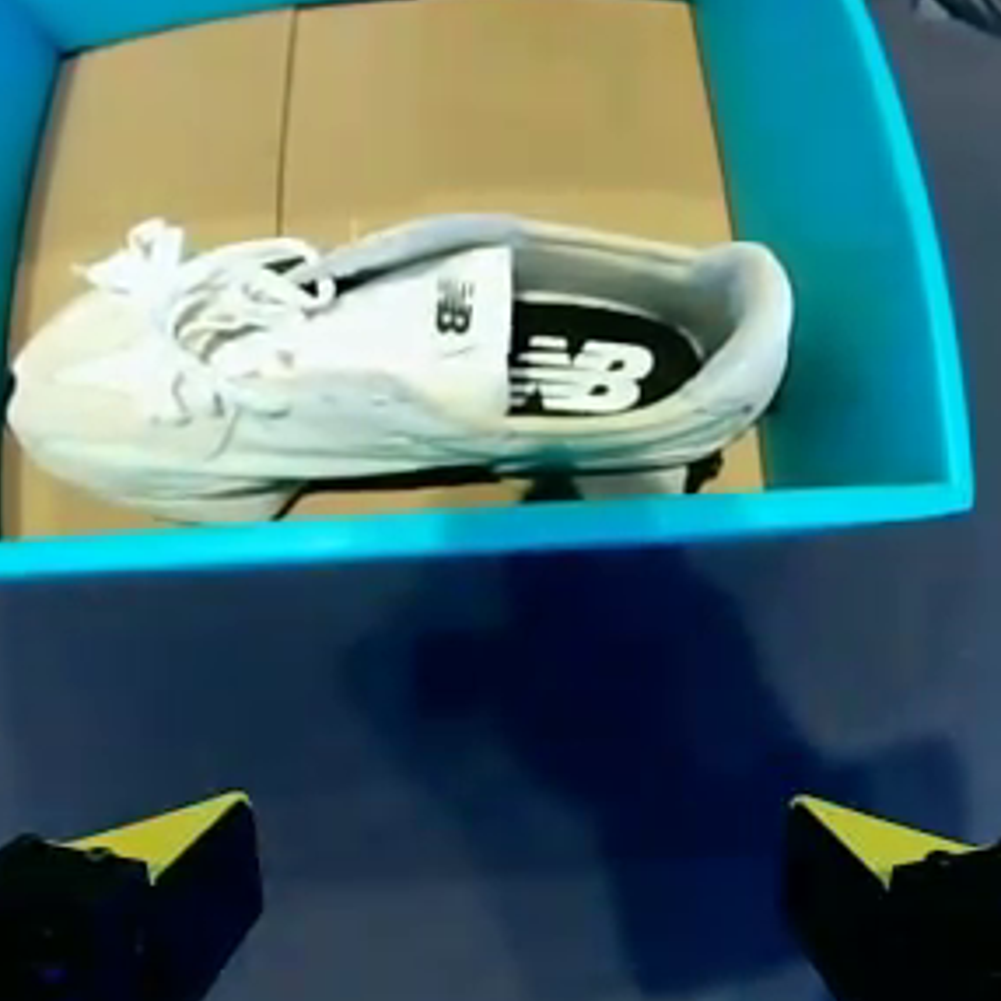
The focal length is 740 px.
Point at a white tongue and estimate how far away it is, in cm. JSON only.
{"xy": [428, 327], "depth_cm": 20.5}
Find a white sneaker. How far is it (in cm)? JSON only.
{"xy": [211, 383], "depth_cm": 20.9}
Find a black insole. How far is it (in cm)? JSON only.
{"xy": [586, 362], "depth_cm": 26.3}
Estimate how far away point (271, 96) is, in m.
0.300
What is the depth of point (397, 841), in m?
0.299
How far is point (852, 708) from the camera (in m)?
0.316
